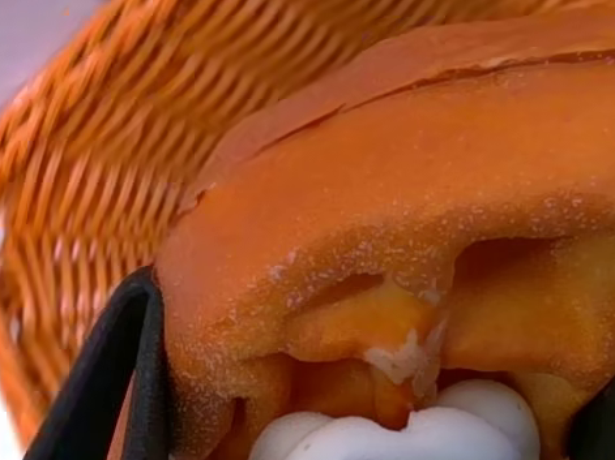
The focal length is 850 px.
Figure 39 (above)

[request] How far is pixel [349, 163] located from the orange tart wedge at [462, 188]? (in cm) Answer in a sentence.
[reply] Between pixel [349, 163] and the orange tart wedge at [462, 188], the distance is 1.4 cm.
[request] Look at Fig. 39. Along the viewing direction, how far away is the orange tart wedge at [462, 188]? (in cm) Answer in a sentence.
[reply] In camera coordinates, the orange tart wedge at [462, 188] has a depth of 8.7 cm.
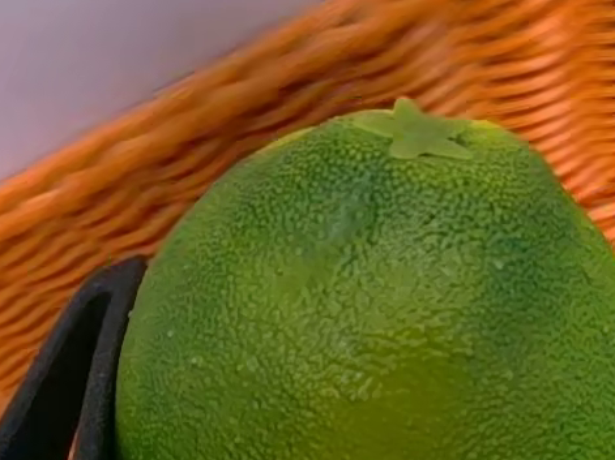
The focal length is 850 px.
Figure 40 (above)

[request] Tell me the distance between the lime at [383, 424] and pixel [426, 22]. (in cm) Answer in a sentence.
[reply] Pixel [426, 22] lies at a distance from the lime at [383, 424] of about 11.2 cm.
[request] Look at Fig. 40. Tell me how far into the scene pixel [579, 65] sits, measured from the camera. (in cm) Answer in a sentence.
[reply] The estimated depth of pixel [579, 65] from the camera is 18.8 cm.
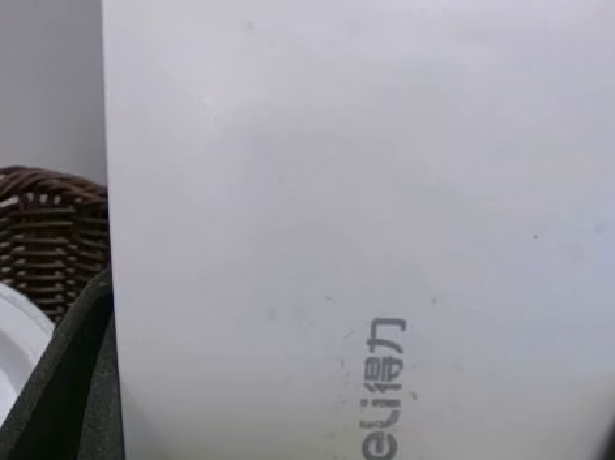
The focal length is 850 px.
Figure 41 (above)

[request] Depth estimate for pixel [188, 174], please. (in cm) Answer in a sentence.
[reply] Pixel [188, 174] appears at a camera distance of 9.4 cm.
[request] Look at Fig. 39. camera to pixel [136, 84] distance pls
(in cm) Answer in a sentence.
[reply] Relative to the camera, pixel [136, 84] sits at a depth of 22.5 cm.
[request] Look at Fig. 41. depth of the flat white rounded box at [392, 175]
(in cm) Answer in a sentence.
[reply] The range from the camera to the flat white rounded box at [392, 175] is 9.5 cm.
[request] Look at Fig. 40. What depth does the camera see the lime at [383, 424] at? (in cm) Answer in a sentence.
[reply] The camera is separated from the lime at [383, 424] by 8.0 cm.
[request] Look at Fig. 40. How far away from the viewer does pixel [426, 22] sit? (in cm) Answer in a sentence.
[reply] The distance from the camera to pixel [426, 22] comes out to 17.3 cm.
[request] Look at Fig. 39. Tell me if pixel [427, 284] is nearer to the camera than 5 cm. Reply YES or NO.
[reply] NO
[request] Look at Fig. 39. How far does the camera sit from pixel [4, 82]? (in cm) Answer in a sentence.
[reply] Measured from the camera, pixel [4, 82] is 22.4 cm away.
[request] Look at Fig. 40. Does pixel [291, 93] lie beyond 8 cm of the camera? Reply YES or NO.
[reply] YES
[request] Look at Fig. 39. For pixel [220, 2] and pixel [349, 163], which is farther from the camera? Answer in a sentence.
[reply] Given pixel [220, 2] and pixel [349, 163], the farther one from the lens is pixel [220, 2].
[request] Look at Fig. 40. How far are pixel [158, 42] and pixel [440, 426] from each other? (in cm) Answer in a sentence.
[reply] Between pixel [158, 42] and pixel [440, 426], the distance is 12.0 cm.
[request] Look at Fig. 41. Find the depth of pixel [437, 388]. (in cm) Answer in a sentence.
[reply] The camera is separated from pixel [437, 388] by 9.9 cm.
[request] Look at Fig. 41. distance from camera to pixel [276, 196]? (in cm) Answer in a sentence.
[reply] Pixel [276, 196] sits 9.5 cm from the camera.
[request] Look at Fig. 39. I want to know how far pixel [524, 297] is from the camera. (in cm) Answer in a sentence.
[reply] Seen from the camera, pixel [524, 297] lies at a depth of 9.6 cm.
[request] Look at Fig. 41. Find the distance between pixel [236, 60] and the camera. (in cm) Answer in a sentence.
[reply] Seen from the camera, pixel [236, 60] lies at a depth of 9.3 cm.
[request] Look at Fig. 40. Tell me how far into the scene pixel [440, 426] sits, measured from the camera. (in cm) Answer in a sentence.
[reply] The photo places pixel [440, 426] at a depth of 8.0 cm.
